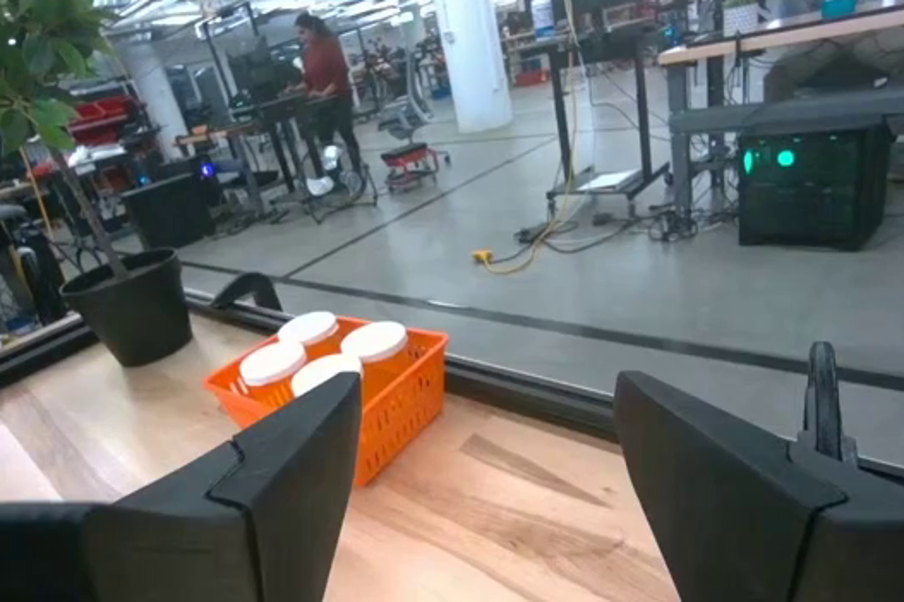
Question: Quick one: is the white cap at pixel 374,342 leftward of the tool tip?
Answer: Yes.

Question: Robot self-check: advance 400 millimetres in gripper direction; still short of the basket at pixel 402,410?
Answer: No.

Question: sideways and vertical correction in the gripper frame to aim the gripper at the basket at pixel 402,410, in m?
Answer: Left by 0.03 metres / down by 0.14 metres.

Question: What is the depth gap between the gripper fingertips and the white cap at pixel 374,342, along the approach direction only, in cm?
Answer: About 25 centimetres.

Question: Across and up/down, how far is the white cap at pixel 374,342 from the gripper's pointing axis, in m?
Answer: Left by 0.05 metres / down by 0.10 metres.

